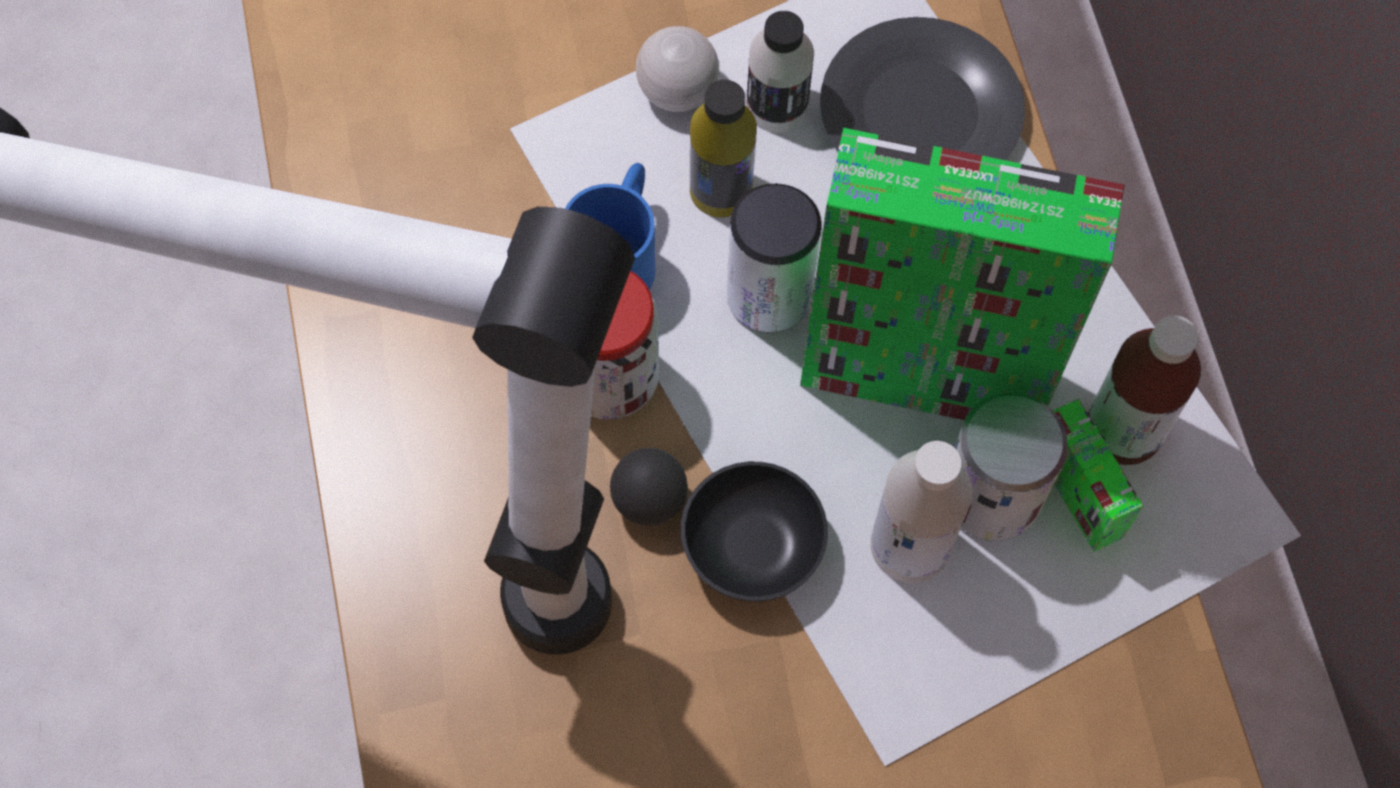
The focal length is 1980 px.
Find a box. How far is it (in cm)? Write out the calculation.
Position in the image: (952, 275)
Edges: (818, 257), (1090, 311)
Apparent span = sqrt((1090 - 818)**2 + (311 - 257)**2) = 277 px
Physical span ~ 18.0 cm
Depth = focal length * physical span / apparent span = 1980 * 18.0 / 277 = 128.7 cm
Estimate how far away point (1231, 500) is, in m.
1.466
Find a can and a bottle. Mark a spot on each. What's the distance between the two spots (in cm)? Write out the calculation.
Can: at (1009, 463), depth ~ 135.7 cm
Bottle: at (1147, 389), depth ~ 136.5 cm
Offset across the image ~ 10.9 cm
Depth offset = 136.5 - 135.7 = 0.8 cm
Total distance = sqrt(offset across the image**2 + depth offset**2) = sqrt(10.9**2 + 0.8**2) = 10.9 cm
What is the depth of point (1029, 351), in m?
1.359
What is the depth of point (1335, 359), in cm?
190.9
